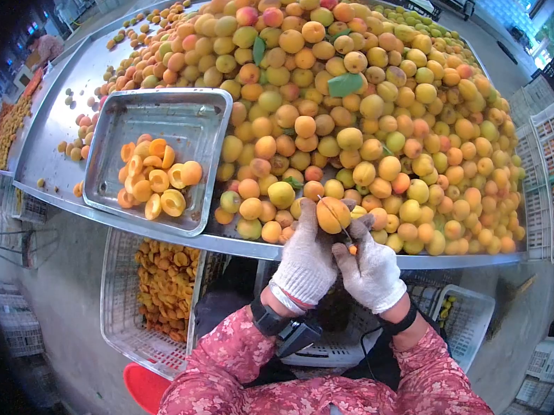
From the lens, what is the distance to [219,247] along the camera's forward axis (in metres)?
0.340

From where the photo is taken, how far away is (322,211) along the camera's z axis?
251 mm

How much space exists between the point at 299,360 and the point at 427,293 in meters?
0.478

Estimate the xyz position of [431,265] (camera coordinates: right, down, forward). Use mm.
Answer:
(303, 119, 337)

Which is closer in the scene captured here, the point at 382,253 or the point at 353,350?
the point at 382,253

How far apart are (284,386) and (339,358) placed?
0.320m

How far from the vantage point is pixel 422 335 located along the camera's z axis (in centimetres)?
23.4

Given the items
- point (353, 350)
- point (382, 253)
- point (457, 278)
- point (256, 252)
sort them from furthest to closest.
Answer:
1. point (457, 278)
2. point (353, 350)
3. point (256, 252)
4. point (382, 253)

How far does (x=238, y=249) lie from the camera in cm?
33.7

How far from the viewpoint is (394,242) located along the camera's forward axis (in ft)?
1.154

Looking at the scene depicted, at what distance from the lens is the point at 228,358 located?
23.6 centimetres

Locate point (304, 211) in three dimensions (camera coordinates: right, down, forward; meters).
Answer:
(0.034, 0.005, 0.264)

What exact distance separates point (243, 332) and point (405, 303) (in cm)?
22.6

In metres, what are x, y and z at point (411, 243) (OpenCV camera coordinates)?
(0.249, 0.070, 0.342)

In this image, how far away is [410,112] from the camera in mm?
338

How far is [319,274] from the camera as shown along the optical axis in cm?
25.0

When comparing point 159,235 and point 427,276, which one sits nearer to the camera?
point 159,235

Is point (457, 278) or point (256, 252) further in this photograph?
point (457, 278)

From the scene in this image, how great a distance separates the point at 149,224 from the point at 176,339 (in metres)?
0.616

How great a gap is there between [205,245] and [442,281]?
3.236ft

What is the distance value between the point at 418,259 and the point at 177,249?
70.3 centimetres

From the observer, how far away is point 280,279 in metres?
0.254

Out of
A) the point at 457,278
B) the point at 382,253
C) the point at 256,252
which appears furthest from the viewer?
the point at 457,278
